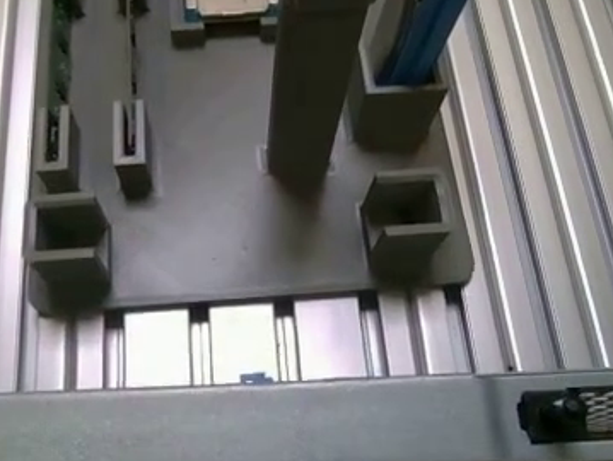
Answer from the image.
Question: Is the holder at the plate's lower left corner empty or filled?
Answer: The holder at the lower left corner looks empty.

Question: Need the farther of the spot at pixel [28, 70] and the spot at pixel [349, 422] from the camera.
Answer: spot at pixel [28, 70]

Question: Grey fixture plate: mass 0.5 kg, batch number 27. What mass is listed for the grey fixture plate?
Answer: The listed mass is 0.5 kg.

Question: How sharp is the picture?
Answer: The picture is rather soft and grainy, without much fine detail.

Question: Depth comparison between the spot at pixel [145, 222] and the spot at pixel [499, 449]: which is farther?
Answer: spot at pixel [145, 222]

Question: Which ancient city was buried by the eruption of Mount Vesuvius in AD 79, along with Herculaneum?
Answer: Pompeii was buried by that eruption.

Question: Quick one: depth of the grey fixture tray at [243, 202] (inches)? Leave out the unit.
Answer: 12.9

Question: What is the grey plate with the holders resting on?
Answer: It is resting on a ridged, silvery metal surface.

